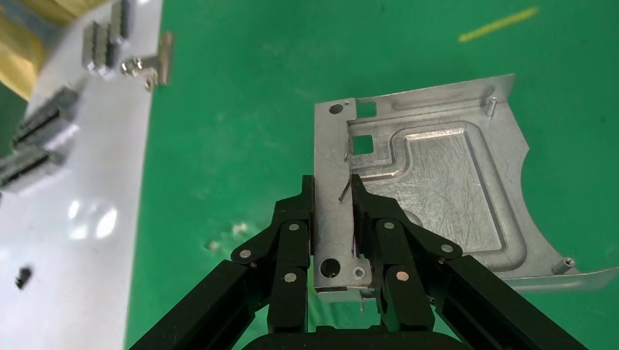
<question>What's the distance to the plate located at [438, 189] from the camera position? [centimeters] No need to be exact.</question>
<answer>18 cm</answer>
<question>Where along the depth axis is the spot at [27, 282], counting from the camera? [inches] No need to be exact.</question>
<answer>19 in</answer>
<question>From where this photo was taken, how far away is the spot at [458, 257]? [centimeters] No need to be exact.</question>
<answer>10 cm</answer>
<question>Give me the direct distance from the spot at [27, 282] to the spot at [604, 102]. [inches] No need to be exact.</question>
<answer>28 in</answer>
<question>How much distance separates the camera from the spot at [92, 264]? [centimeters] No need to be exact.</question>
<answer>45 cm</answer>
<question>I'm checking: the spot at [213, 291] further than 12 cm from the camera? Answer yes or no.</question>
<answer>no</answer>
